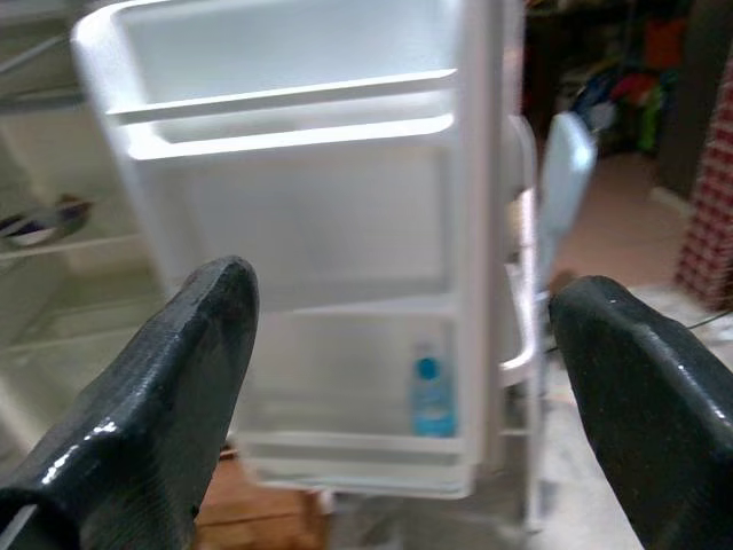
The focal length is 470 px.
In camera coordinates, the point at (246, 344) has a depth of 9.4 cm.
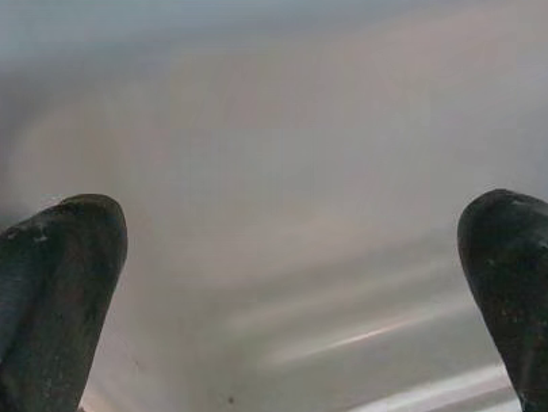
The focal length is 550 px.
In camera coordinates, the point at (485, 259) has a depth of 9.1 cm.
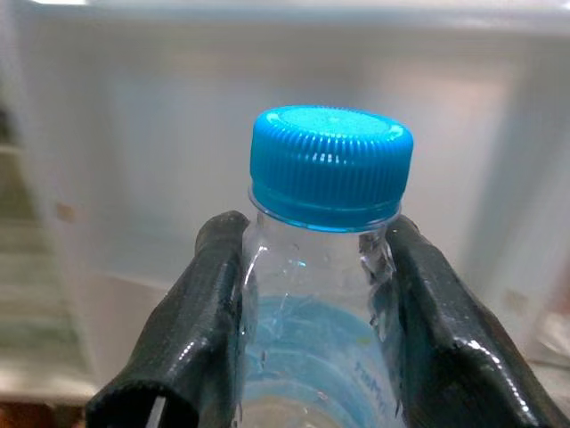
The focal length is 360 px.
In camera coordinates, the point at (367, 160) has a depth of 6.1 cm.
